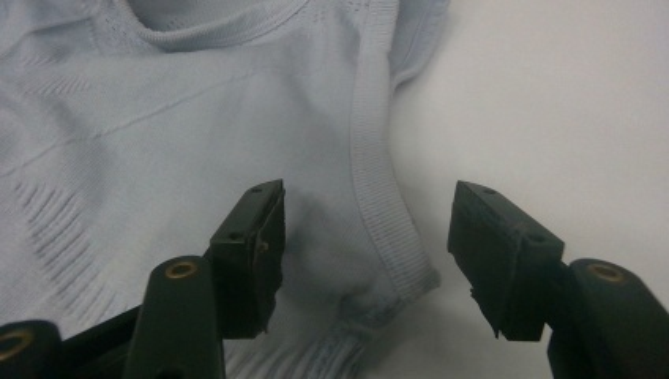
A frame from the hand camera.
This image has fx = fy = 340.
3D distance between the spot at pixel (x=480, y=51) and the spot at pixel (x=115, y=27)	8.1 inches
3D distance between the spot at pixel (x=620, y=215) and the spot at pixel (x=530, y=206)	1.5 inches
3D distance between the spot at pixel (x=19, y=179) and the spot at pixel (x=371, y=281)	6.8 inches
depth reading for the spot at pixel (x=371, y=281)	4.4 inches
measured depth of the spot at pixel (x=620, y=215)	5.8 inches
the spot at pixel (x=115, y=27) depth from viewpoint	7.6 inches
